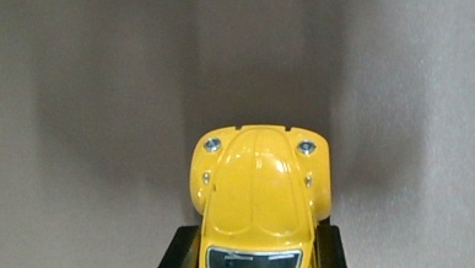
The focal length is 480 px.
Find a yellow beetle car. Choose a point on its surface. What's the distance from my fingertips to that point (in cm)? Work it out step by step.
Where the fingertips would meet: at (259, 248), depth: about 16.4 cm
Yellow beetle car: at (258, 177), depth: about 13.7 cm
Ahead = object depth - fingertip depth = 13.7 - 16.4 = -2.7 cm
Right of the fingertips: about 0.2 cm
Down from the fingertips: about -3.0 cm
Straight-line distance = sqrt(ahead^2 + right^2 + down^2) = sqrt((-2.7)^2 + 0.2^2 + (-3.0)^2) = 4.0 cm
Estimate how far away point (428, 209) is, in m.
0.170
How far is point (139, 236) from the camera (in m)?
0.176
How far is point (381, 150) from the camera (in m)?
0.168
